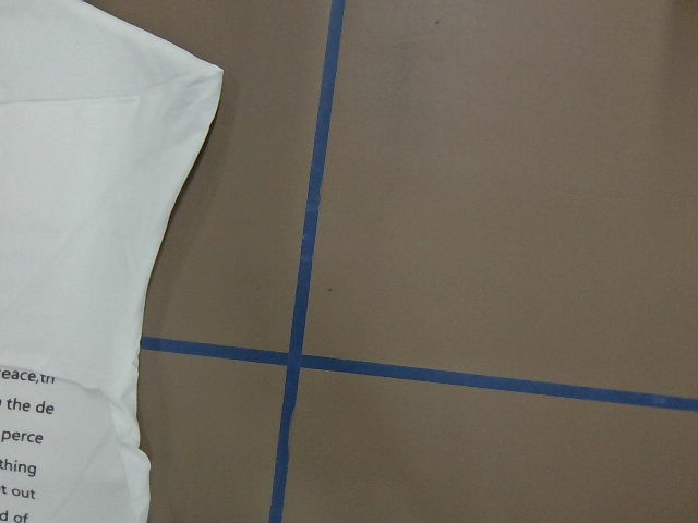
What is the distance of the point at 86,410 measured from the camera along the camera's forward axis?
0.383 meters

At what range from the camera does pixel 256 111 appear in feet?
1.245

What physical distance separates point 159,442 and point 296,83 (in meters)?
0.293

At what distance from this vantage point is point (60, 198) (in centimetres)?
38.2

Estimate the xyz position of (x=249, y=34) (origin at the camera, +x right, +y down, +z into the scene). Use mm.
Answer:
(-76, -169, 378)

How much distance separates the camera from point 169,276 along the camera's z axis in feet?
1.260

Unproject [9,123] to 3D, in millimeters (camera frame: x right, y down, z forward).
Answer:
(-259, -104, 381)

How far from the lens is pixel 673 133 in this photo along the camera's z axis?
0.377 metres

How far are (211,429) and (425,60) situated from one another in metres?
0.324

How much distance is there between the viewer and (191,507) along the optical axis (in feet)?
1.274

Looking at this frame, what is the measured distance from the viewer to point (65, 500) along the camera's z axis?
38.6 centimetres

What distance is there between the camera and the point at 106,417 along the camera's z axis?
0.382 m

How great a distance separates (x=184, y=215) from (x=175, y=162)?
39 mm

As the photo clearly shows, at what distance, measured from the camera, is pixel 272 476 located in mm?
387

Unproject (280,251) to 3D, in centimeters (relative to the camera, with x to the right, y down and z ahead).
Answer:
(-5.3, -0.7, 38.2)

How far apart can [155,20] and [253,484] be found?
361 mm

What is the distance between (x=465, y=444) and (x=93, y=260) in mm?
315

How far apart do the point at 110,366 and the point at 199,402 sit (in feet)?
0.234
